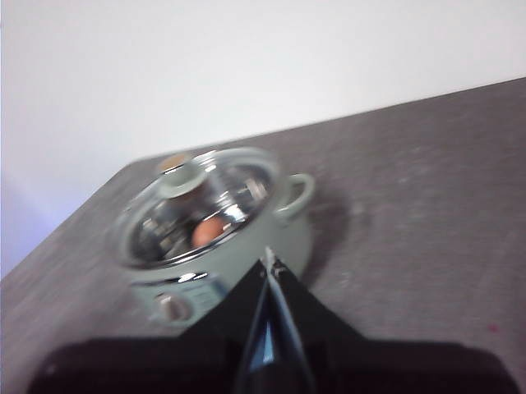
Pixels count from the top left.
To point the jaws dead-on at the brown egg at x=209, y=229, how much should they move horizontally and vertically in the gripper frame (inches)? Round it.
Left by 3 inches and down by 6 inches
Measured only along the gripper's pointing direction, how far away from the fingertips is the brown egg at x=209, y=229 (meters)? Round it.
0.33 meters
